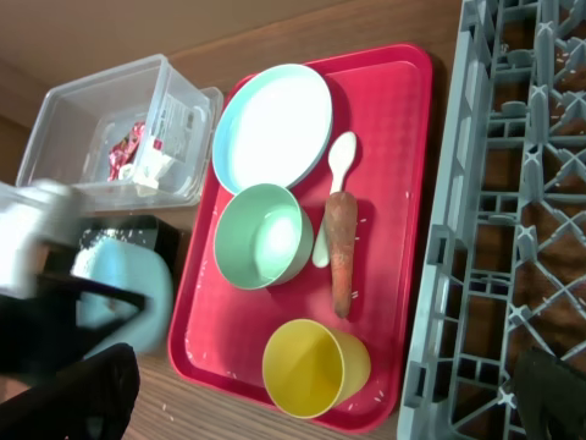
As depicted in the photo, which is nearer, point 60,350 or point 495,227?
point 60,350

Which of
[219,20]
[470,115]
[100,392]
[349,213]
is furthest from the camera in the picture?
[219,20]

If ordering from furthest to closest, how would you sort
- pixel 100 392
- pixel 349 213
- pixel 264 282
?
1. pixel 264 282
2. pixel 349 213
3. pixel 100 392

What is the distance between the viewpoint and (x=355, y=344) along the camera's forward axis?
1.168 feet

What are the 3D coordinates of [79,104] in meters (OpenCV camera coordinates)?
(-0.365, -0.199, 0.711)

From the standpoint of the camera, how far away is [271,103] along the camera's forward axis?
21.12 inches

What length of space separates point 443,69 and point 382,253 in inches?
8.24

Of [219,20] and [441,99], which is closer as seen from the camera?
[441,99]

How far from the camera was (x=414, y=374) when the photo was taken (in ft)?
0.854

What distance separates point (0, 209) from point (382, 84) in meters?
0.374

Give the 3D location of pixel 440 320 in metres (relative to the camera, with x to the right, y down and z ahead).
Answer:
(0.107, 0.073, 0.279)

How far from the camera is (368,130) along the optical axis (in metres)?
0.444

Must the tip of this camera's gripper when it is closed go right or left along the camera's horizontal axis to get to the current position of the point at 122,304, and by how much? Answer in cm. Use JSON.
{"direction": "left", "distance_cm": 14.3}

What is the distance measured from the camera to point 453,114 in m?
0.290

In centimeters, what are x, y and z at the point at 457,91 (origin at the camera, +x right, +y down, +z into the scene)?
(12.6, -9.9, 29.3)

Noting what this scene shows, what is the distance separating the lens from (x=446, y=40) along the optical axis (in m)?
0.420

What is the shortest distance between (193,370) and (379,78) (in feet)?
1.347

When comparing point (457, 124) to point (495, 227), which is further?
point (495, 227)

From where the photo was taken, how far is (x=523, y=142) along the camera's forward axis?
334 mm

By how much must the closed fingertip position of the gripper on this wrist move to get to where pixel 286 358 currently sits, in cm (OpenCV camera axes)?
(-1.3, 9.1, 26.5)

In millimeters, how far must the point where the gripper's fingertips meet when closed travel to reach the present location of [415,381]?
198

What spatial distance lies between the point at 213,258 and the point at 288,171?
0.152m

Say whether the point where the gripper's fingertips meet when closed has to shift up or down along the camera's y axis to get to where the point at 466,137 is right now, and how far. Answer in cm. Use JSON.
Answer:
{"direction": "up", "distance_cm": 10.1}

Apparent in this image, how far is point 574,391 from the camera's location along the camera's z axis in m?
0.069

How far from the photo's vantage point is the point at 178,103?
1.807 feet

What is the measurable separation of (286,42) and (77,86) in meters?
0.347

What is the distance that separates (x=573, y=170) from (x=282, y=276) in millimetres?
283
